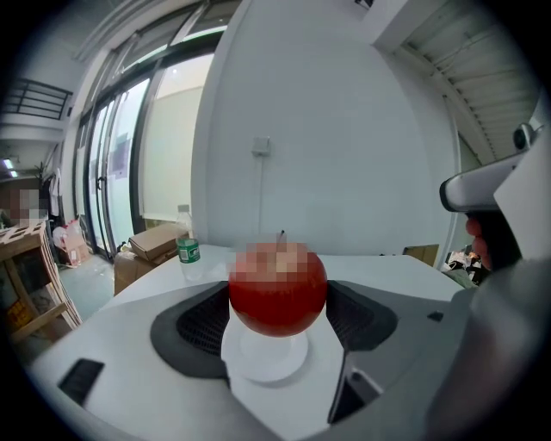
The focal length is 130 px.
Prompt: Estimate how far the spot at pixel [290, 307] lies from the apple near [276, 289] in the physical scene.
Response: 1.3 centimetres.

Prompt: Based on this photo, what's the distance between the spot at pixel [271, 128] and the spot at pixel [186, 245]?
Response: 62.1 centimetres.

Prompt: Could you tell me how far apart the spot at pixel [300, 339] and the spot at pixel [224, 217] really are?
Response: 60.7 centimetres.

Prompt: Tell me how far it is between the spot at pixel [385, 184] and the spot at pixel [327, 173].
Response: 38.3 centimetres.

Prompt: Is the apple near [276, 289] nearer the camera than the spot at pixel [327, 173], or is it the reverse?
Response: The apple near [276, 289].

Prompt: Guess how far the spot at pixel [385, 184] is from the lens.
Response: 62.3 centimetres.

